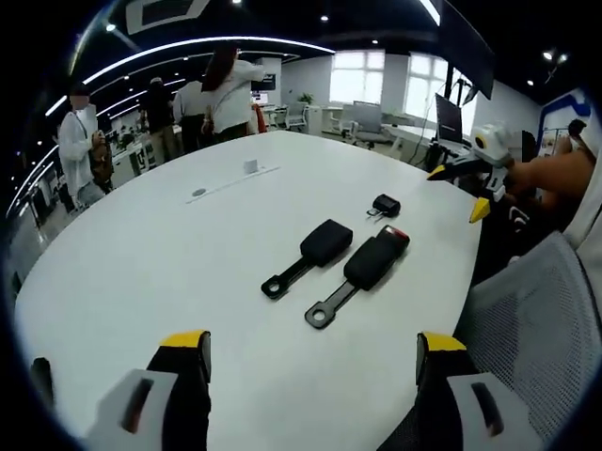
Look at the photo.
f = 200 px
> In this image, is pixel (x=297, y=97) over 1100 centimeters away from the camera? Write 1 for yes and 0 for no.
0
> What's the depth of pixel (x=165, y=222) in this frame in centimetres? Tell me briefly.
Somewhere near 35.6 centimeters.
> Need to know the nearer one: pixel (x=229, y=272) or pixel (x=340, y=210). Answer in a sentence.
It looks like pixel (x=229, y=272) is nearer.
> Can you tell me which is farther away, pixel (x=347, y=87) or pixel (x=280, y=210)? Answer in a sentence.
Pixel (x=347, y=87), it's more distant.
